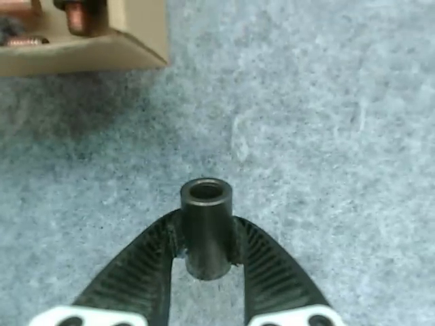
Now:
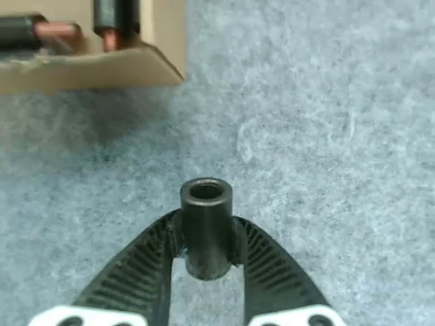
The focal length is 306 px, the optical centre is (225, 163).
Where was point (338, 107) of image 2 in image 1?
[347, 96]
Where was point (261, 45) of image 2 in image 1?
[258, 21]
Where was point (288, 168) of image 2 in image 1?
[289, 165]
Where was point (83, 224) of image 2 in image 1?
[61, 229]
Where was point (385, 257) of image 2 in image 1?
[391, 259]
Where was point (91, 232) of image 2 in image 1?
[71, 237]
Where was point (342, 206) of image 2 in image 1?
[347, 206]
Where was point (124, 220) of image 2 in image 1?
[107, 224]
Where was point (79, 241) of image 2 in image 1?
[58, 247]
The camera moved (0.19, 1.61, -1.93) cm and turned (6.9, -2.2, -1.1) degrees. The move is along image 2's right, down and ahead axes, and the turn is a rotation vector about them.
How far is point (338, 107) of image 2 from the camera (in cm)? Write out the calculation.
In image 1: (347, 96)
Lens distortion: small
Without the rotation = (347, 96) rotated by (-6.9, 2.2, 1.1) degrees = (359, 135)
Shift in y = 135 - 107 = 28 px
Pixels from centre = 135 - 163 = -28 px
Depth = (focal length * move down - pixels from centre * move ahead) / shift = (306 * 1.61 - (-28) * (-1.93)) / 28 = (492.66 - 54.04) / 28 = 438.62 / 28 = 15.7 cm
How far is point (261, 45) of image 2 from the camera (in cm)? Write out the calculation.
In image 1: (258, 21)
Lens distortion: small
Without the rotation = (258, 21) rotated by (-6.9, 2.2, 1.1) degrees = (270, 64)
Shift in y = 64 - 45 = 19 px
Pixels from centre = 64 - 163 = -99 px
Depth = (focal length * move down - pixels from centre * move ahead) / shift = (306 * 1.61 - (-99) * (-1.93)) / 19 = (492.66 - 191.07) / 19 = 301.59 / 19 = 15.9 cm
